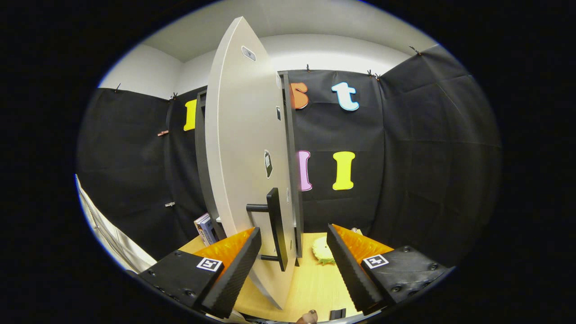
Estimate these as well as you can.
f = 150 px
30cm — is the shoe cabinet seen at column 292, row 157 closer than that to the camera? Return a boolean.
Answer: false
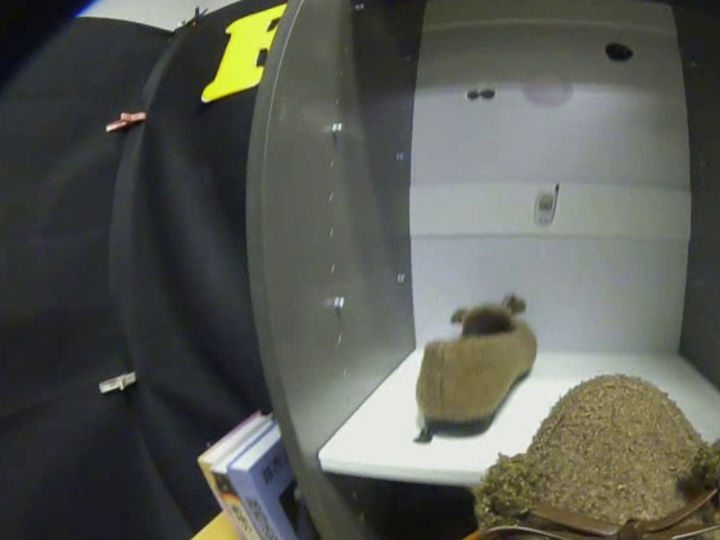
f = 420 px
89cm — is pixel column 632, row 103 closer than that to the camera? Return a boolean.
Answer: true
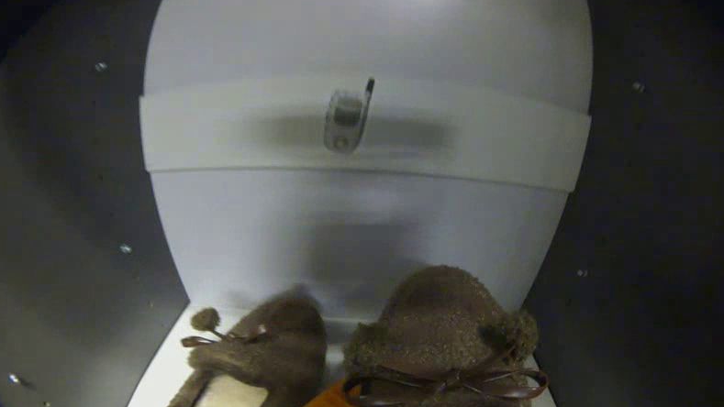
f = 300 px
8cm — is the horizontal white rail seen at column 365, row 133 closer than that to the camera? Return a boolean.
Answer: false
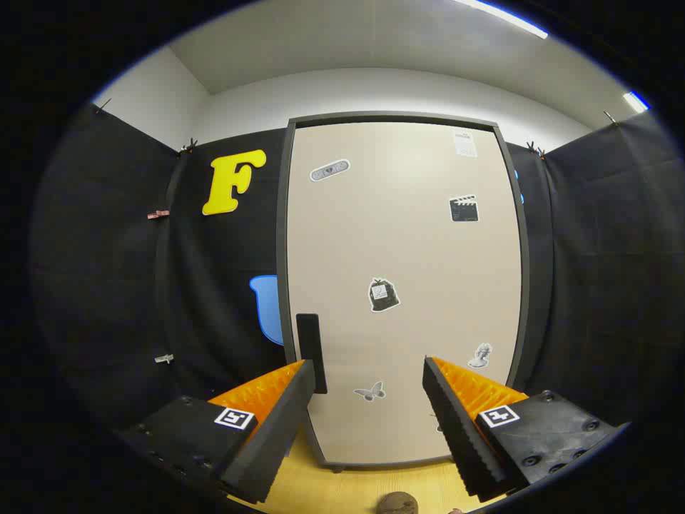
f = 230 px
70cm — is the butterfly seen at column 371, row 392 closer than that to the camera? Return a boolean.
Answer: true
